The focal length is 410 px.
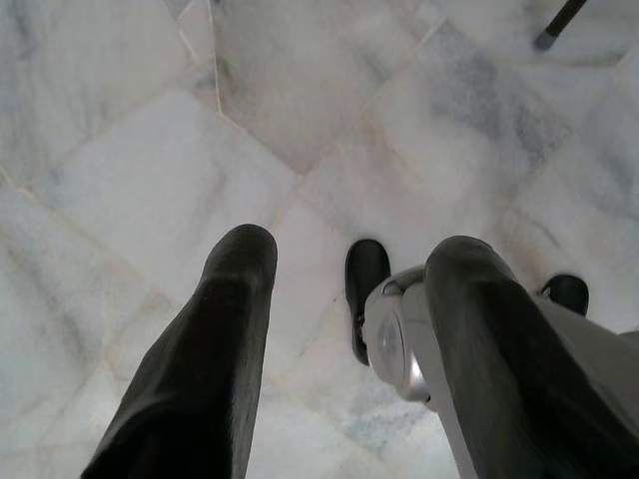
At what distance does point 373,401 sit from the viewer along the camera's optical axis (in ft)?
2.11

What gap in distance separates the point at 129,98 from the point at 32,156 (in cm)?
18.7

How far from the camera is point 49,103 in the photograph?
658mm

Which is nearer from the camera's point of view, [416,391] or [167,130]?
[416,391]

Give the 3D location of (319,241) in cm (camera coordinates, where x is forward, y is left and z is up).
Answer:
(64.4, 0.5, -0.6)

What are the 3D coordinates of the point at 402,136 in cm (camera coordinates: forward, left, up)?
(64.0, -12.7, 16.2)

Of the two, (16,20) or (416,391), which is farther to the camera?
(16,20)

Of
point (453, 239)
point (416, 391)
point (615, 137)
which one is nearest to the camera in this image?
point (453, 239)

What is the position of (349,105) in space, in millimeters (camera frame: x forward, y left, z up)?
(640, -44, 210)

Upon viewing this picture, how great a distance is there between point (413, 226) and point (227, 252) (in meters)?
0.58

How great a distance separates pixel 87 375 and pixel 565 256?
2.622 feet

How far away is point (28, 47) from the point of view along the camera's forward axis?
2.159 feet

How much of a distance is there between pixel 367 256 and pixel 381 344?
25.0 cm

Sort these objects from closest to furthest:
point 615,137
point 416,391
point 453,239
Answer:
point 453,239 → point 416,391 → point 615,137

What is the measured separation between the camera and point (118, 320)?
66.0 centimetres

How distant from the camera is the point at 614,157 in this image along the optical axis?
2.076 ft

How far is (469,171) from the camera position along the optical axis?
640mm

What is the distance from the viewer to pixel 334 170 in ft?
2.11

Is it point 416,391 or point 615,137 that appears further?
point 615,137

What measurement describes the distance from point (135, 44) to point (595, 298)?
842mm

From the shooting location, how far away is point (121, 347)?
662 millimetres

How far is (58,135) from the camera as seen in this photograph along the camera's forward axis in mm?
658

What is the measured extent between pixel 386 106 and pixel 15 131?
1.987ft
